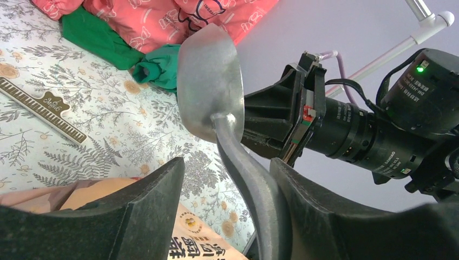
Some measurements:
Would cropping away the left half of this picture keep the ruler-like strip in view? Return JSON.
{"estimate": "no"}

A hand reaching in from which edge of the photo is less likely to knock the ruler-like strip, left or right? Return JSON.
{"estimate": "right"}

